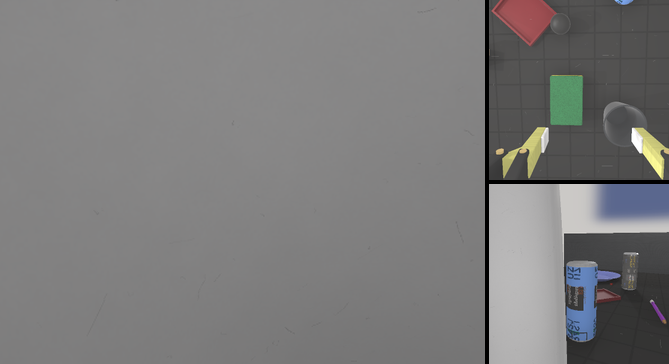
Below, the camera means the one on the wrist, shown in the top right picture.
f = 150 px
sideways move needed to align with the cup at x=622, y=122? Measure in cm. That's 9.1 centimeters to the right.
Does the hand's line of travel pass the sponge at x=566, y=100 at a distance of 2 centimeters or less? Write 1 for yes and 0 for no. 0
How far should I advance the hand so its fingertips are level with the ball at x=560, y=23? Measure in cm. The ball at x=560, y=23 is 18.0 centimeters ahead.
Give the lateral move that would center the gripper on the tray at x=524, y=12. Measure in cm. That's 13.5 centimeters to the left.
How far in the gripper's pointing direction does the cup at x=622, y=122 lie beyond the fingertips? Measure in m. Around 0.211 meters to go.
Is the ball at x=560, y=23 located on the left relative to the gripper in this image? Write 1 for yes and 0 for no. 1
